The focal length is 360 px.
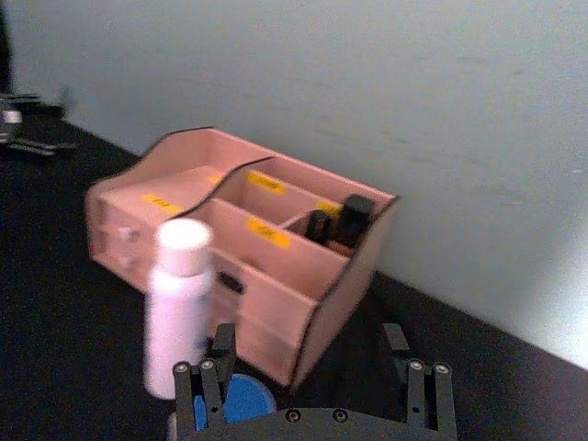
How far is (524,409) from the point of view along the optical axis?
35.1 cm

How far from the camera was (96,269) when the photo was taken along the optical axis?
40.3 cm

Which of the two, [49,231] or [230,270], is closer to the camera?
[230,270]

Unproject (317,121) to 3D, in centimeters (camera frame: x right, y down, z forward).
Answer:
(3.6, -14.0, 51.0)

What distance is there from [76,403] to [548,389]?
1.480ft

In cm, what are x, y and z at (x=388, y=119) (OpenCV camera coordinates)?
(12.3, -12.9, 46.0)

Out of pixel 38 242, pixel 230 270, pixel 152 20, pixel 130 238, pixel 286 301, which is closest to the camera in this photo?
pixel 286 301

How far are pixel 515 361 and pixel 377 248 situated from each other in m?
0.206

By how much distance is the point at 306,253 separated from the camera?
0.341 m

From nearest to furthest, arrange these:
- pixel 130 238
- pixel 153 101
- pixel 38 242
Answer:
pixel 130 238 → pixel 38 242 → pixel 153 101

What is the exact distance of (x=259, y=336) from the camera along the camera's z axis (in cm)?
33.2

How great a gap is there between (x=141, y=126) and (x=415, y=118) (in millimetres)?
521

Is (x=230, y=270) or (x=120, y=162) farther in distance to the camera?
(x=120, y=162)

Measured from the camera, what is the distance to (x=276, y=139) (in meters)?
0.554

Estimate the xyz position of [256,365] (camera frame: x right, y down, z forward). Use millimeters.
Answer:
(-32, 131, 327)

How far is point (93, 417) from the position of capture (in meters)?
0.263

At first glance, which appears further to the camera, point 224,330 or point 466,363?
point 466,363

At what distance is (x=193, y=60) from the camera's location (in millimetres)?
587

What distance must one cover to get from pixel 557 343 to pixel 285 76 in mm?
494

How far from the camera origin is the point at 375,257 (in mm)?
411

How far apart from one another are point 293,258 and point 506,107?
11.23 inches

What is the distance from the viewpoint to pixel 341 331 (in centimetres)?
39.2

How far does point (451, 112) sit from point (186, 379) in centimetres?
40.9
